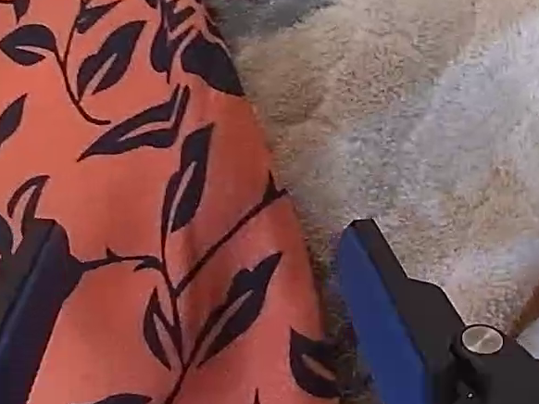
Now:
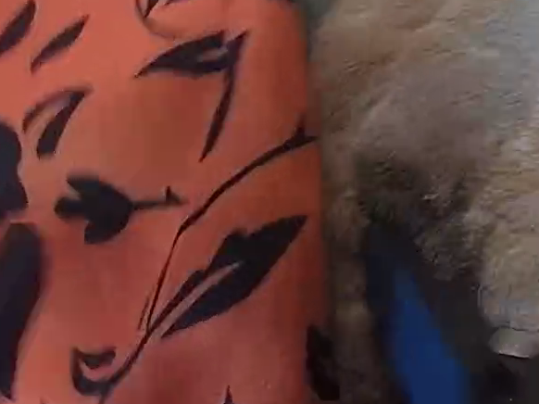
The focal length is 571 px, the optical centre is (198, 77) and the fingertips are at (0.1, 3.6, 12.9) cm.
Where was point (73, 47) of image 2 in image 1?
[21, 124]
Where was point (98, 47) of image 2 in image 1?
[43, 126]
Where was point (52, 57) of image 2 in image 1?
[3, 131]
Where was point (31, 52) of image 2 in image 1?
out of view
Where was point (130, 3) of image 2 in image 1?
[62, 85]
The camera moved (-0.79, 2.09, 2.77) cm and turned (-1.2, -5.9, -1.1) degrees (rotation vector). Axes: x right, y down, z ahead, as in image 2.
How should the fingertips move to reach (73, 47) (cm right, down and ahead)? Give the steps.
In image 1: (21, 124)
Lens distortion: small
Corrected for the turn = (21, 124) rotated by (1.2, 5.9, 1.1) degrees = (83, 108)
Parallax in y = 108 - 47 = 61 px
Pixels from centre = 108 - 77 = 31 px
Depth = (focal length × move down - pixels from centre × move ahead) / parallax = (571 × 2.09 - 31 × 2.77) / 61 = (1193.39 - 85.87) / 61 = 1107.52 / 61 = 18.2 cm
Right of the camera = (x - centre x) × depth / focal length = (73 - 198) × 18.2 / 571 = -4.0 cm
Down from the camera = (y - centre y) × depth / focal length = (47 - 77) × 18.2 / 571 = -1.0 cm
From the fingertips = (right, down, depth) - fingertips = (-4.0, -1.0, 18.2) - (0.1, 3.6, 12.9) = (-4.1, -4.6, 5.3) cm
If I closed now, would that point be between the fingertips? no
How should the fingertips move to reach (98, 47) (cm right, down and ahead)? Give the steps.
In image 1: (43, 126)
Lens distortion: small
Corrected for the turn = (43, 126) rotated by (1.2, 5.9, 1.1) degrees = (104, 111)
Parallax in y = 111 - 47 = 64 px
Pixels from centre = 111 - 77 = 34 px
Depth = (focal length × move down - pixels from centre × move ahead) / parallax = (571 × 2.09 - 34 × 2.77) / 64 = (1193.39 - 94.18) / 64 = 1099.21 / 64 = 17.2 cm
Right of the camera = (x - centre x) × depth / focal length = (98 - 198) × 17.2 / 571 = -3.0 cm
Down from the camera = (y - centre y) × depth / focal length = (47 - 77) × 17.2 / 571 = -0.9 cm
From the fingertips = (right, down, depth) - fingertips = (-3.0, -0.9, 17.2) - (0.1, 3.6, 12.9) = (-3.1, -4.5, 4.3) cm
If I closed now, would that point be between the fingertips? no
